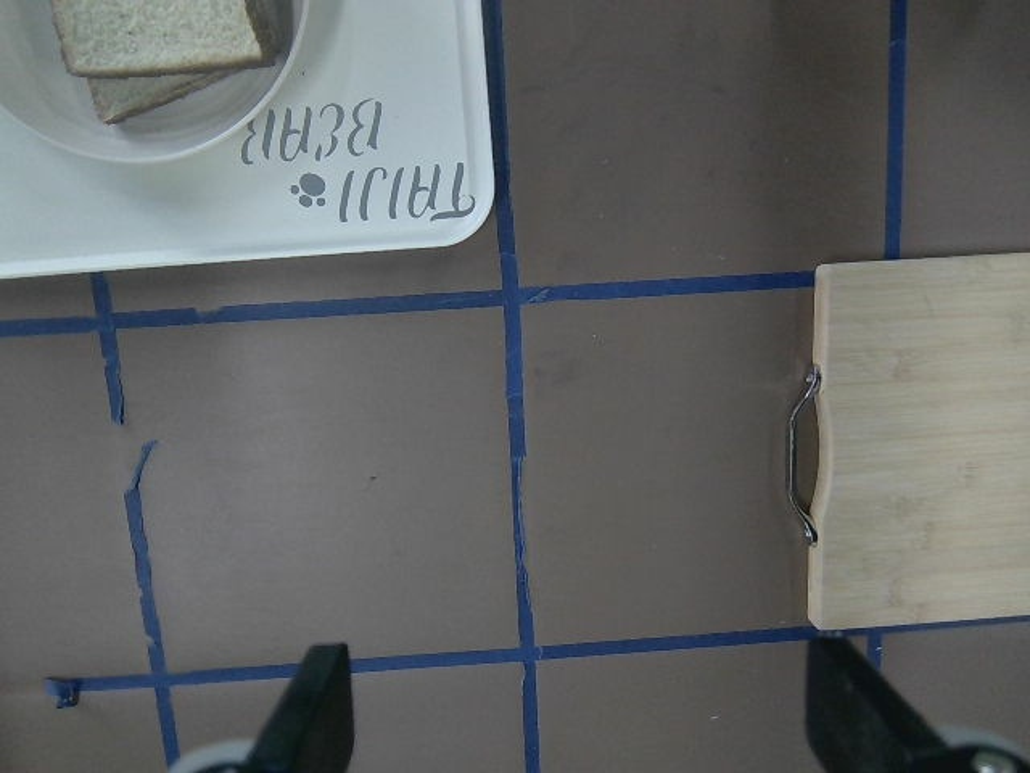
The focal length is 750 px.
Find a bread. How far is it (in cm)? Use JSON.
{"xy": [153, 31], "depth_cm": 39.0}
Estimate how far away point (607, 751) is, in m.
0.52
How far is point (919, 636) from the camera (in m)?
0.51
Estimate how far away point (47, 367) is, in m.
0.45
